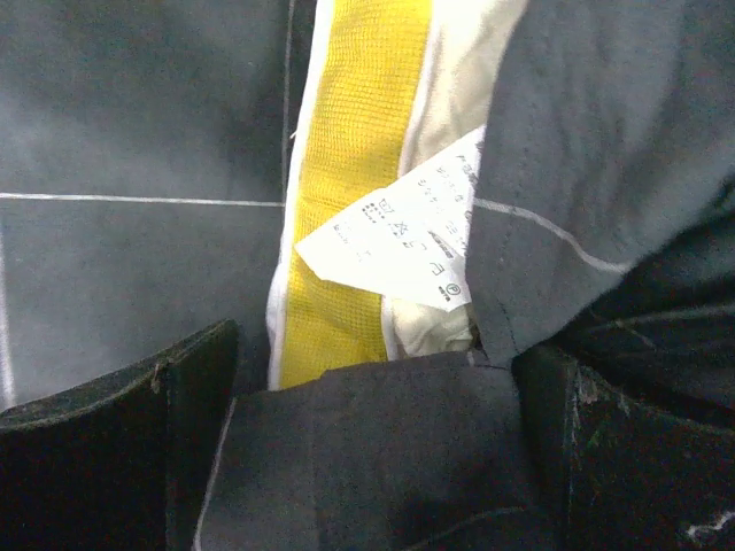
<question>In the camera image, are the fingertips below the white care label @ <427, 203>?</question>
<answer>yes</answer>
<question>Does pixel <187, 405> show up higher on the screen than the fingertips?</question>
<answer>no</answer>
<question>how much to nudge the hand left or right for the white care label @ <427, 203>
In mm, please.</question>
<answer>13 millimeters right</answer>
